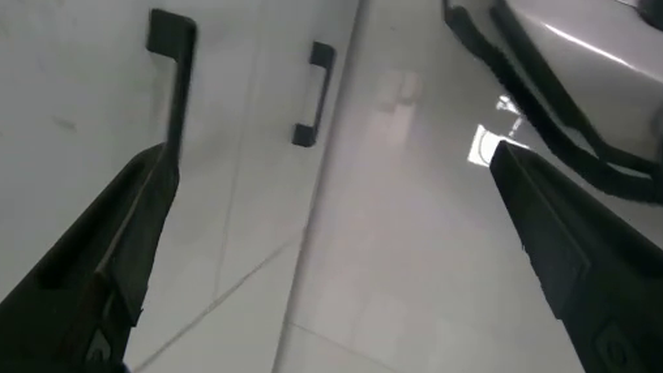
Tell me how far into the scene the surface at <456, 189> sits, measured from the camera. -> 60.7 cm
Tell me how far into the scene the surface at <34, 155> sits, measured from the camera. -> 15.9 cm
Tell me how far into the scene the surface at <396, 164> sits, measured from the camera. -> 62.7 cm
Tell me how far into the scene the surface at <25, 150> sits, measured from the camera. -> 15.5 cm
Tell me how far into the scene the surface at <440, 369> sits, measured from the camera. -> 66.5 cm
